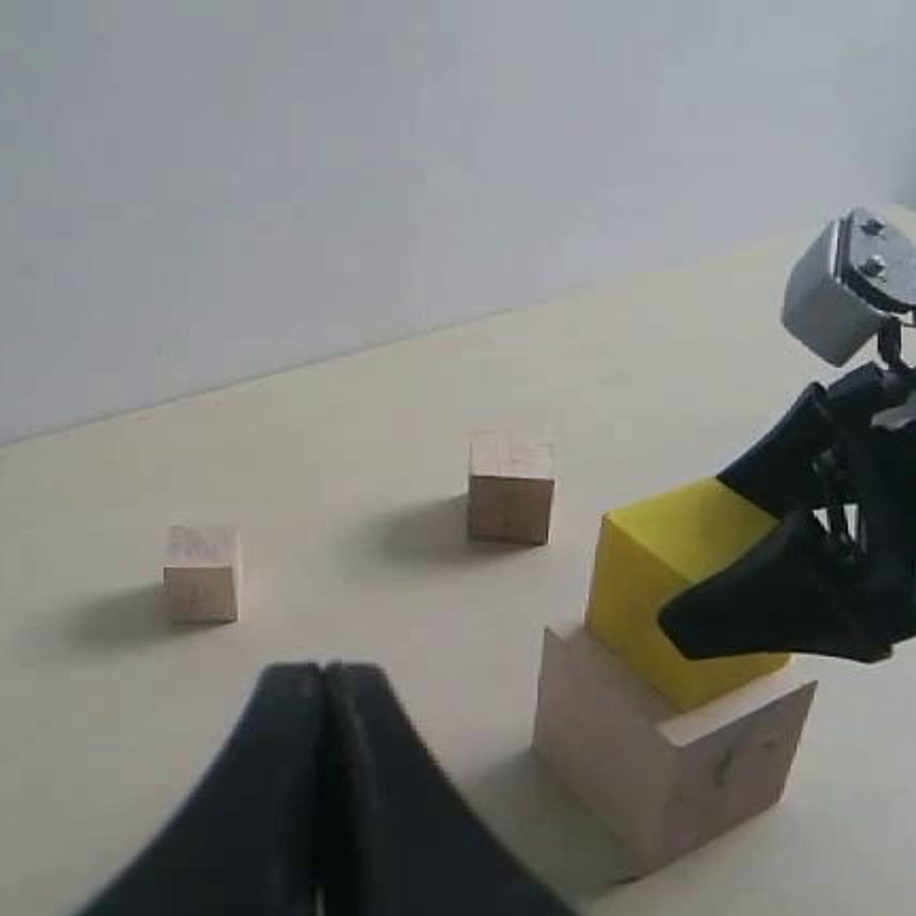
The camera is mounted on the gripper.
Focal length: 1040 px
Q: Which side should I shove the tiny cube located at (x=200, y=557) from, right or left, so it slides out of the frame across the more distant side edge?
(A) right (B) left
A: (B)
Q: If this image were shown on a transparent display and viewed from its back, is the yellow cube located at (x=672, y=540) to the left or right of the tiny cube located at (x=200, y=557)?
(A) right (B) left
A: (B)
